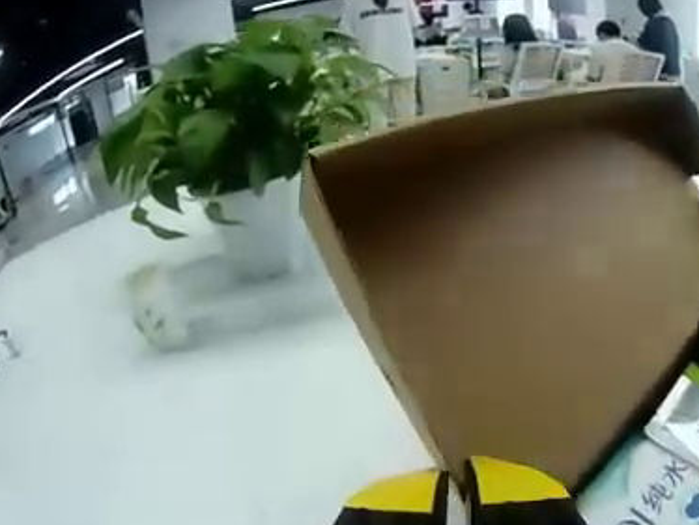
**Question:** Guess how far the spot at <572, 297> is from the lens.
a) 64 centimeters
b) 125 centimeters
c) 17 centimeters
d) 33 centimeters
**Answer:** c

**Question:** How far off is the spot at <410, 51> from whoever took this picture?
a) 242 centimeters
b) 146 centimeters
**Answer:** a

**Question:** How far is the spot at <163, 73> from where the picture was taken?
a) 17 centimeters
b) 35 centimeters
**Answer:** b

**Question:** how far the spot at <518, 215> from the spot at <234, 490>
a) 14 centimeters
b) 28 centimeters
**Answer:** b

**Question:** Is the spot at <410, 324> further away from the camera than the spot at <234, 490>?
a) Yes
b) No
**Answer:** b

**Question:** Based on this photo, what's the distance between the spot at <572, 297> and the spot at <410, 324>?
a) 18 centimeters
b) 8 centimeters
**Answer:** b

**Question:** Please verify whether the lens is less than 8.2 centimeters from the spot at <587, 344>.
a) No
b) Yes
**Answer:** a

